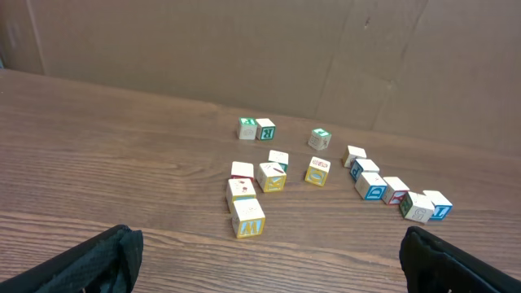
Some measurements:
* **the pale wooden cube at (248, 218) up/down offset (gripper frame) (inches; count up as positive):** -5
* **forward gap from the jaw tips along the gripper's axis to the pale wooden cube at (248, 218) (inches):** 6
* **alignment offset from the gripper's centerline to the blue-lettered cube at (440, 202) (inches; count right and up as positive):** +10, -6
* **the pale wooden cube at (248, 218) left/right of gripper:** left
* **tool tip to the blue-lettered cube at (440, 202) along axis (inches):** 9
